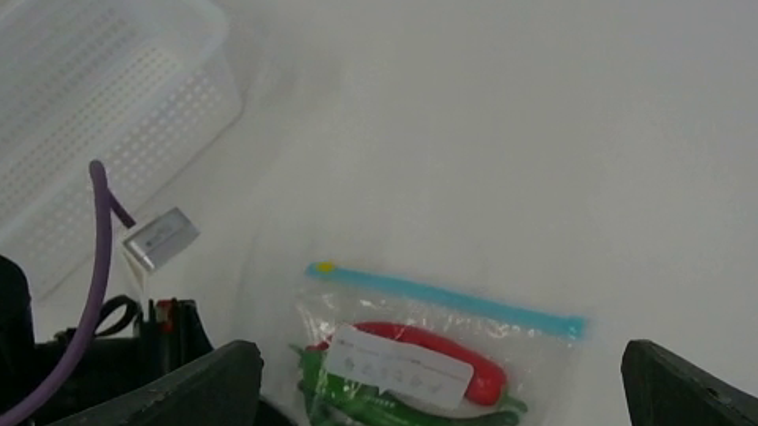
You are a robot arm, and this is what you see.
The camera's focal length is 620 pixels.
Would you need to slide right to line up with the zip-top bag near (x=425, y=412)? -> No.
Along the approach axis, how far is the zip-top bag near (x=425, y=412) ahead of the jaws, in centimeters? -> The zip-top bag near (x=425, y=412): 11.6cm.
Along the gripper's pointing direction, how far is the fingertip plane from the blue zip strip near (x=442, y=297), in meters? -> Around 0.214m to go.
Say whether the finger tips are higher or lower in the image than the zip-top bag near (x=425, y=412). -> In the image, the finger tips appear higher than the zip-top bag near (x=425, y=412).
